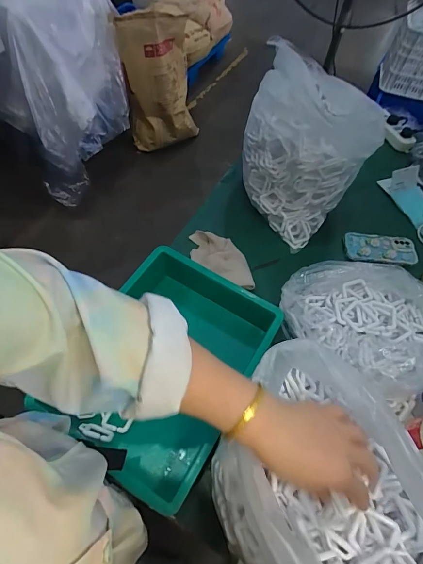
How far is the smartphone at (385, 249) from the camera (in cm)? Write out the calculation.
Opposite edges: (344, 246), (416, 253)
Real span across the line of sight ≈ 16.5 cm
Span in the image = sqrt((416 - 344)^2 + (253 - 246)^2) = 72 px
Focal length ≈ 330 px
Distance = focal length * real span / span in the image = 330 * 16.5 / 72 = 75.6 cm
